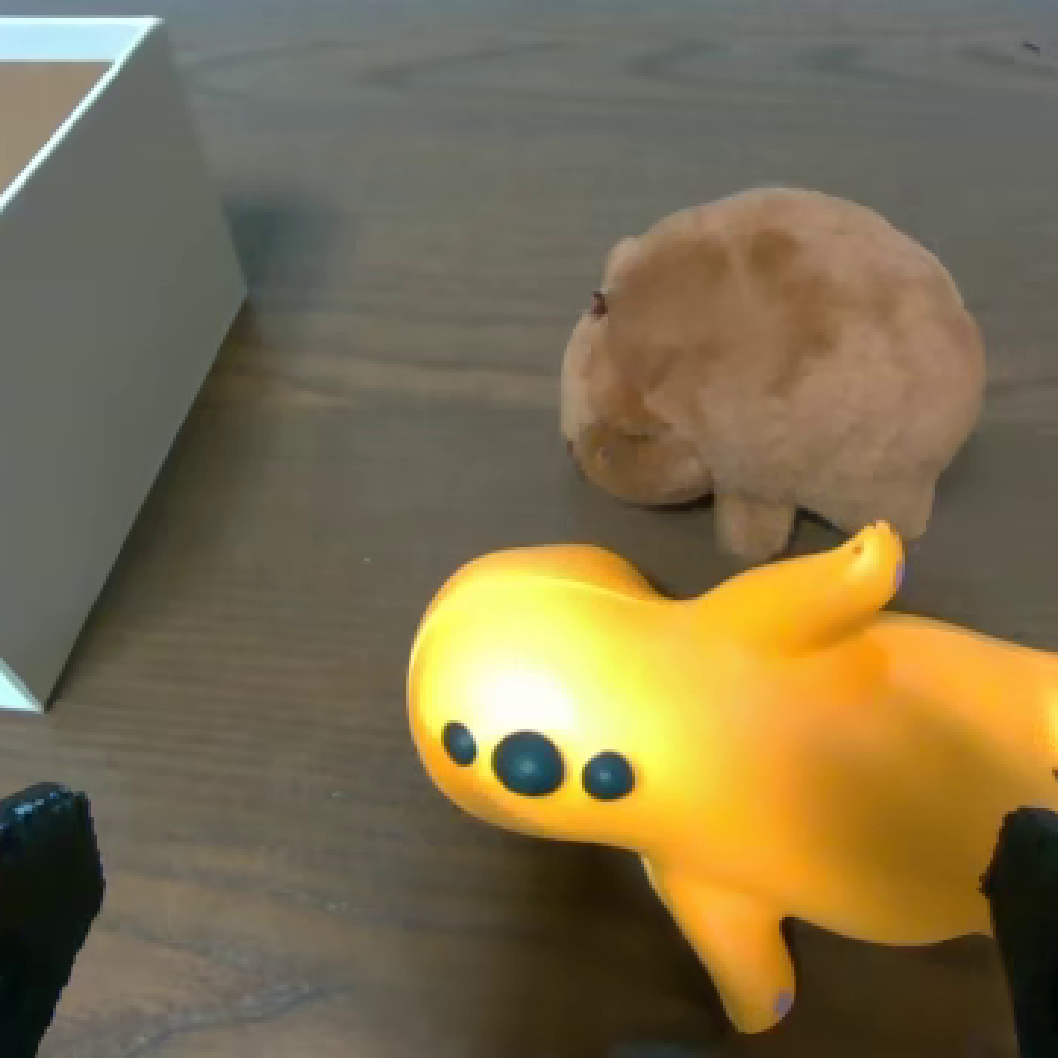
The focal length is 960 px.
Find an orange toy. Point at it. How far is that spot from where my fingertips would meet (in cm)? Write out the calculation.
Where the fingertips would meet: pixel (533, 875), depth ~ 9.5 cm
Orange toy: pixel (774, 736), depth ~ 17.2 cm
Forward = object depth - fingertip depth = 17.2 - 9.5 = 7.7 cm
Right of the fingertips ~ 4.3 cm
Down from the fingertips ~ 0.3 cm
Distance = sqrt(forward**2 + right**2 + down**2) = sqrt(7.7**2 + 4.3**2 + 0.3**2) = 8.8 cm
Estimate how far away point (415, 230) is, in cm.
38.8
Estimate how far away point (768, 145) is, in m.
0.42
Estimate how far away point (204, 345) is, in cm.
33.1
